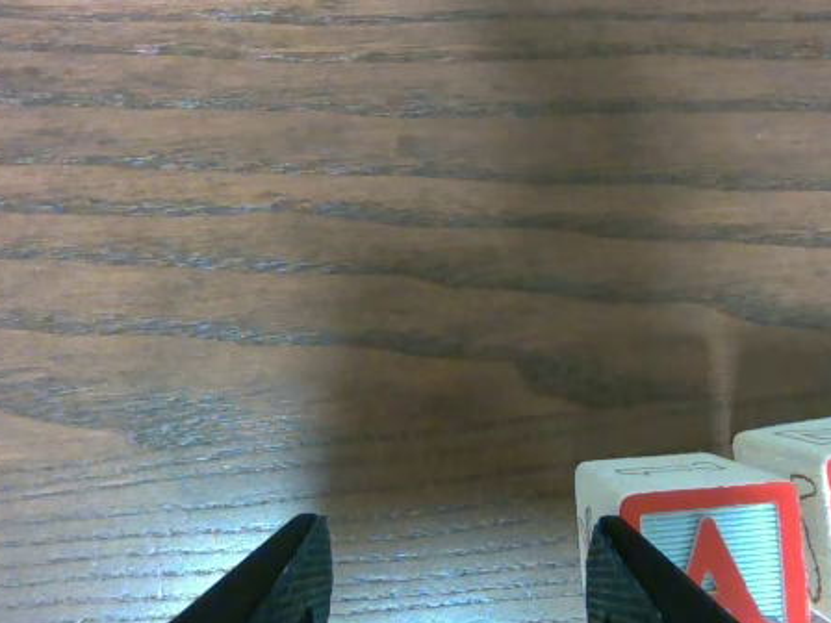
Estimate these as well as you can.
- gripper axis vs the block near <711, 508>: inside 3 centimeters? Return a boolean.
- False
